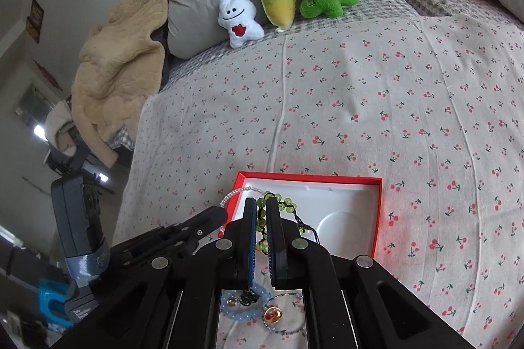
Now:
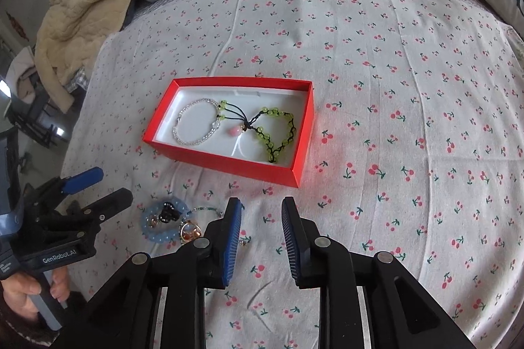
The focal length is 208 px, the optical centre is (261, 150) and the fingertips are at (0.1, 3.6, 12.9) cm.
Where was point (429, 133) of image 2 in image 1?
[480, 196]
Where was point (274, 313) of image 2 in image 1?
out of view
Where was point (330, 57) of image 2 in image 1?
[388, 131]
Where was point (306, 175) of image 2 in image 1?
[377, 257]
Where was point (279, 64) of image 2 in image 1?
[342, 145]
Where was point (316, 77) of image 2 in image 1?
[379, 157]
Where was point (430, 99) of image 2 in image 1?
[480, 159]
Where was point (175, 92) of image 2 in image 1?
[243, 184]
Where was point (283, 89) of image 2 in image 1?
[354, 184]
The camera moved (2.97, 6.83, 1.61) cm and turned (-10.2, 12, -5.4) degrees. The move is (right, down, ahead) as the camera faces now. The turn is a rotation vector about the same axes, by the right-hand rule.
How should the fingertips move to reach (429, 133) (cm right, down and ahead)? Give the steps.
Same point in image 1: (480, 196)
Lens distortion: too large to triangulate
Depth by eye: about 18.1 cm
Right of the camera: about 19.3 cm
Down from the camera: about -2.0 cm
From the fingertips = (right, down, depth) - fingertips = (19.3, -2.0, 18.1) - (0.1, 3.6, 12.9) = (19.2, -5.6, 5.2) cm
Between the fingers? no
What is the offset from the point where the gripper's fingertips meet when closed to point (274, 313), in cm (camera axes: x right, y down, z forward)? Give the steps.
Same point in image 1: out of view, so can't triangulate
Depth by eye: about 14.9 cm
Right of the camera: about 1.2 cm
Down from the camera: about 15.1 cm
From the fingertips = (right, down, depth) - fingertips = (1.2, 15.1, 14.9) - (0.1, 3.6, 12.9) = (1.1, 11.5, 2.0) cm
Between the fingers? no
